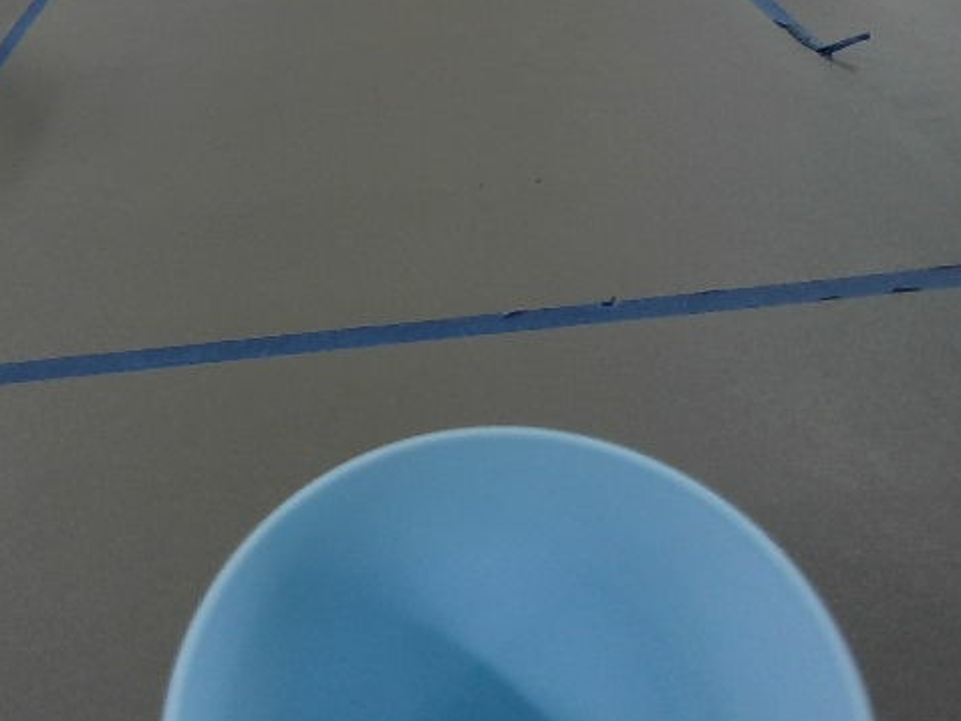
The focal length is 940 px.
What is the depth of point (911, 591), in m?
0.203
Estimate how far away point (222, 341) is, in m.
0.293
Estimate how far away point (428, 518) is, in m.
0.142
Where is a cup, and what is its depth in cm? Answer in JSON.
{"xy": [520, 623], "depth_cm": 15.2}
